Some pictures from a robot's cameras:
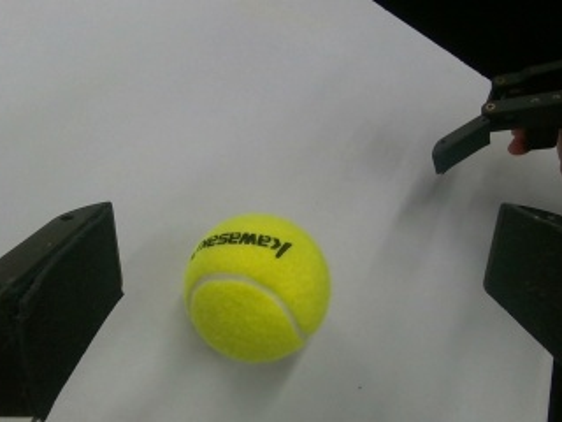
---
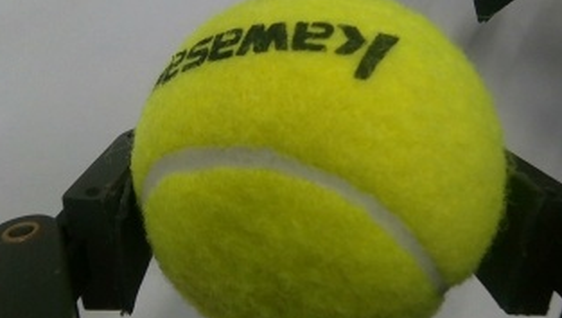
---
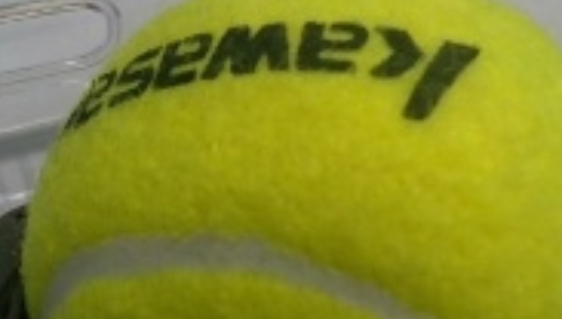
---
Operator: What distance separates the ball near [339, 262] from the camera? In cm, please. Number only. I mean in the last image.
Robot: 5.2
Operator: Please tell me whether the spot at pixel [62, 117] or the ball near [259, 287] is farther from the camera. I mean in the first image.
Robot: spot at pixel [62, 117]
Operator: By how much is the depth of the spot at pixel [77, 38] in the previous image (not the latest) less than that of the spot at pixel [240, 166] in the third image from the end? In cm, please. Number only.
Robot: 6.4
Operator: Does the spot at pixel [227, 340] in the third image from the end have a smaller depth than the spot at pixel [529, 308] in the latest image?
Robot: no
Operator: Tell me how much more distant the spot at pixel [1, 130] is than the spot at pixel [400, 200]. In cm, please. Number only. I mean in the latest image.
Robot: 19.0
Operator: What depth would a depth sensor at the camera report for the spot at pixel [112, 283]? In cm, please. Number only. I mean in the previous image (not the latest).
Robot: 7.4
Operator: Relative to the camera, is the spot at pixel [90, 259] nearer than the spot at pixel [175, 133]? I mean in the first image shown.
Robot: yes
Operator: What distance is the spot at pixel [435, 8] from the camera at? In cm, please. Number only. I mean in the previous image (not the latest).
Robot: 25.7
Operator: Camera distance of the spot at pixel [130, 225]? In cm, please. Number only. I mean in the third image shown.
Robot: 5.6
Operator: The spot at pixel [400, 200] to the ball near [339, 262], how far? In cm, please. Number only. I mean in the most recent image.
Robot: 0.7
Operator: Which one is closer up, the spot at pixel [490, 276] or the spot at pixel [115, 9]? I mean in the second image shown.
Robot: spot at pixel [490, 276]
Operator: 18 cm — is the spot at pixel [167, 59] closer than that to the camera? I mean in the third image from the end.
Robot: no
